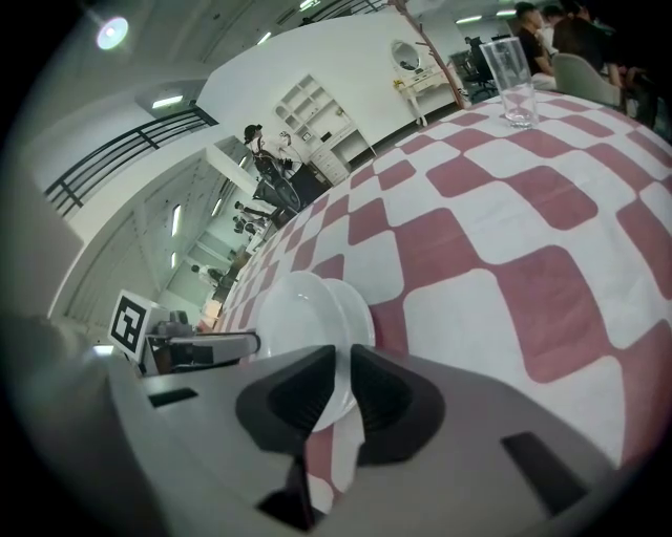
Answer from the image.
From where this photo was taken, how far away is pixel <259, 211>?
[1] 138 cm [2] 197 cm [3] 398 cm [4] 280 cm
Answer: [2]
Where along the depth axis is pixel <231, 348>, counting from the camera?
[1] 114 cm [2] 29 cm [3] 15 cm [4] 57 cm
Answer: [3]
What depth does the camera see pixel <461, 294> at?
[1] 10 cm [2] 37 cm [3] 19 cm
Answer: [1]
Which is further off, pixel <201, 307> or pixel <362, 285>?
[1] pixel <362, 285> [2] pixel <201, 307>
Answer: [2]
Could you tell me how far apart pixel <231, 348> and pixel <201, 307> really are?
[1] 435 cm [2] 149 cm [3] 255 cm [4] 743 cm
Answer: [4]
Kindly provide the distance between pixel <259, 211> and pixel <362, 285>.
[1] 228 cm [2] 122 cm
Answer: [1]
